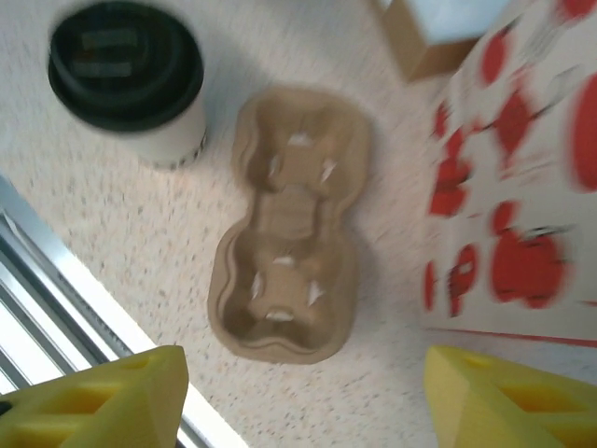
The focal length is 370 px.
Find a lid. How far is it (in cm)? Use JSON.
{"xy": [125, 67], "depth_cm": 20.5}
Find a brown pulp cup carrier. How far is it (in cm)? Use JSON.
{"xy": [283, 299], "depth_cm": 30.0}
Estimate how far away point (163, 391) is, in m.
0.080
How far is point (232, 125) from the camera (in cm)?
33.2
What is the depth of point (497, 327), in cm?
19.8
